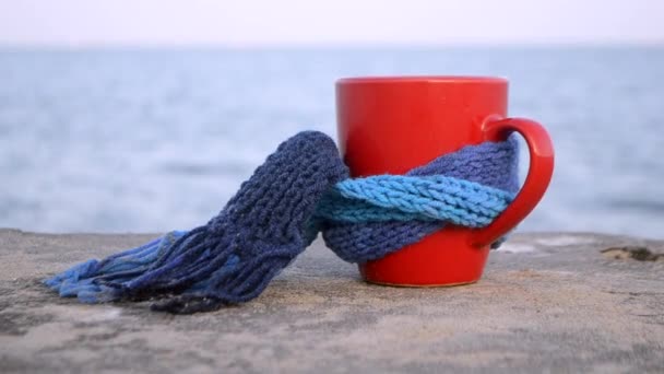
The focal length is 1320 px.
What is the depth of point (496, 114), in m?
0.71
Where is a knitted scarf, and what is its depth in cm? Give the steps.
Pixel: (297, 220)
Edges: (48, 285), (513, 164)
Span in pixels = √((513 - 48)² + (285 - 164)²) = 480 px
Physical span ≈ 24.7 cm
Depth = focal length · physical span / span in pixels = 1320 · 24.7 / 480 = 67.9 cm
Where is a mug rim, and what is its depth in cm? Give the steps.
Pixel: (422, 80)
Edges: (336, 82), (507, 80)
Span in pixels = √((507 - 336)² + (82 - 80)²) = 171 px
Physical span ≈ 9.1 cm
Depth = focal length · physical span / span in pixels = 1320 · 9.1 / 171 = 70.2 cm
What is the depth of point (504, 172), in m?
0.70
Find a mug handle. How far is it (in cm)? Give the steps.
Pixel: (531, 180)
Edges: (495, 241), (531, 120)
Span in pixels = √((531 - 495)² + (241 - 120)²) = 126 px
Physical span ≈ 6.5 cm
Depth = focal length · physical span / span in pixels = 1320 · 6.5 / 126 = 68.1 cm
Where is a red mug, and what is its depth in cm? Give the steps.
Pixel: (424, 138)
Edges: (404, 77), (478, 278)
Span in pixels = √((478 - 404)² + (278 - 77)²) = 214 px
Physical span ≈ 11.4 cm
Depth = focal length · physical span / span in pixels = 1320 · 11.4 / 214 = 70.3 cm
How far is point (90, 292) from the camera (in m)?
0.67
